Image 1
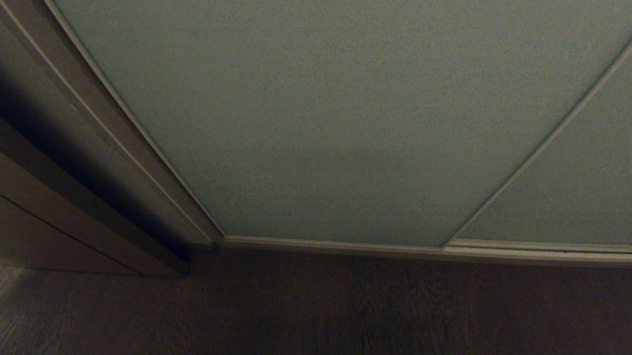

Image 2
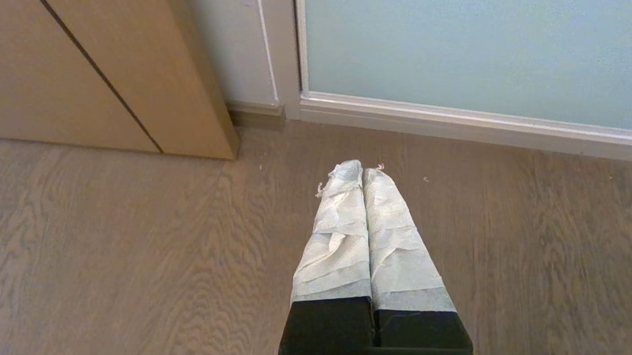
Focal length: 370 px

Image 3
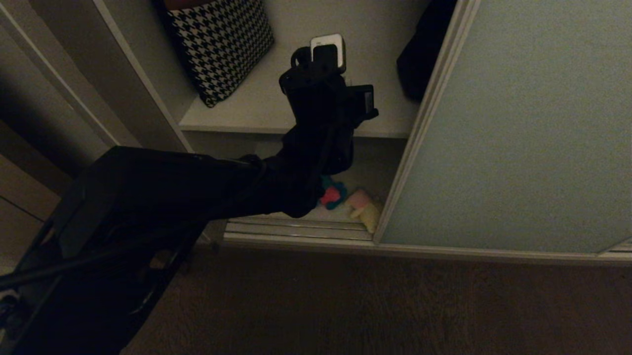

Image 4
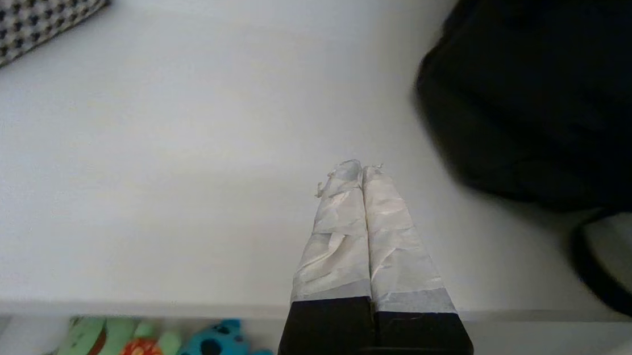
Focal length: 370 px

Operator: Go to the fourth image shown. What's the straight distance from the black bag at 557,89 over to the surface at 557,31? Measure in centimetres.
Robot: 5.9 centimeters.
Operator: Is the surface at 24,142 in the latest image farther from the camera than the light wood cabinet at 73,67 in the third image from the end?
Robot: No.
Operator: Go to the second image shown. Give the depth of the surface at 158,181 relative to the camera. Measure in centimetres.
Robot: 78.6 centimeters.
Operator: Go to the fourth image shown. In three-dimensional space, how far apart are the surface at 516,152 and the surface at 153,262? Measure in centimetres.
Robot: 34.5 centimeters.
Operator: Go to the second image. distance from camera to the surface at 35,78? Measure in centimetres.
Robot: 60.1 centimeters.
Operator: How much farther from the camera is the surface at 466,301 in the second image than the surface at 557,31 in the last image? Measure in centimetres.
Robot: 31.8 centimeters.
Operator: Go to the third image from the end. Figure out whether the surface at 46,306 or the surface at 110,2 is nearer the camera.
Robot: The surface at 110,2.
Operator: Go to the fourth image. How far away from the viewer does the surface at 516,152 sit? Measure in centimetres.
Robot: 36.5 centimeters.
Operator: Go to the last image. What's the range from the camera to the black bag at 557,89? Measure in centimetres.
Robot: 35.7 centimeters.
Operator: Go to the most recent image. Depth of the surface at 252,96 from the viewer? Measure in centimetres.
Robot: 44.8 centimeters.
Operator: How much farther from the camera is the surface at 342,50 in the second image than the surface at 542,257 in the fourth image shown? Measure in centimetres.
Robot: 32.9 centimeters.
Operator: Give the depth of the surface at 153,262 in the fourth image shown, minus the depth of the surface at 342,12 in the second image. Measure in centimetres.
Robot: -33.4 centimeters.
